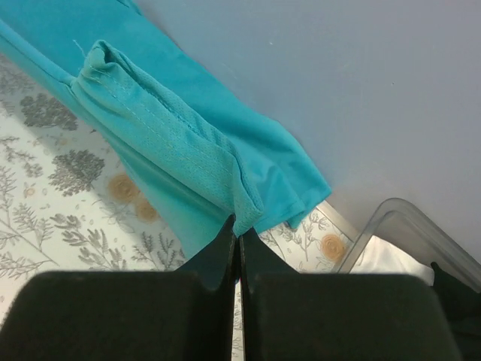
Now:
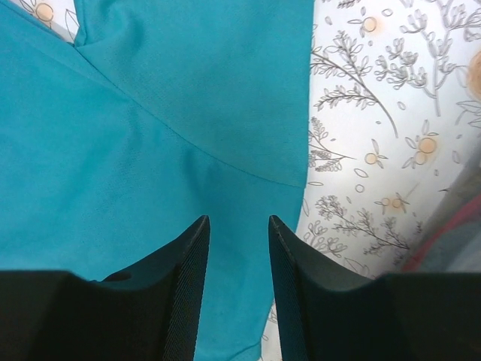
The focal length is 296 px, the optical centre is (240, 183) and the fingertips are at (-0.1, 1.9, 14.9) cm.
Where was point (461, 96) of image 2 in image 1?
[318, 254]
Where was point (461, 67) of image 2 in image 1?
[317, 240]
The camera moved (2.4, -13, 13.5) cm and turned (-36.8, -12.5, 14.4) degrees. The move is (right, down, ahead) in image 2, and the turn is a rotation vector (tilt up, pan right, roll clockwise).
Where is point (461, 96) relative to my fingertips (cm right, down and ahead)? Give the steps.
In image 1: (318, 254)
Lens distortion: small
Corrected for the turn = (318, 254) rotated by (36.8, 12.5, -14.4) degrees = (396, 17)
Disparity in y = 17 - 96 = -79 px
Pixels from centre = 17 - 183 = -166 px
Depth = (focal length · move down - pixels from centre · move ahead) / disparity = (296 · (-13) - (-166) · 13.5) / (-79) = (-3848 - (-2241)) / (-79) = -1607 / (-79) = 20.3 cm
Right of the camera ≈ 15.3 cm
Down from the camera ≈ -6.1 cm
From the fingertips = (right, down, depth) - fingertips = (15.3, -6.1, 20.3) - (-0.1, 1.9, 14.9) = (15.4, -8.0, 5.4) cm
Would the fingertips close on that exact spot? no
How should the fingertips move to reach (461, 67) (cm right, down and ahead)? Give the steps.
In image 1: (317, 240)
Lens distortion: small
Corrected for the turn = (317, 240) rotated by (36.8, 12.5, -14.4) degrees = (395, -1)
Disparity in y = -1 - 67 = -68 px
Pixels from centre = -1 - 183 = -184 px
Depth = (focal length · move down - pixels from centre · move ahead) / disparity = (296 · (-13) - (-184) · 13.5) / (-68) = (-3848 - (-2484)) / (-68) = -1364 / (-68) = 20.1 cm
Right of the camera ≈ 15.2 cm
Down from the camera ≈ -8.0 cm
From the fingertips = (right, down, depth) - fingertips = (15.2, -8.0, 20.1) - (-0.1, 1.9, 14.9) = (15.3, -9.9, 5.2) cm
Would the fingertips close on that exact spot? no
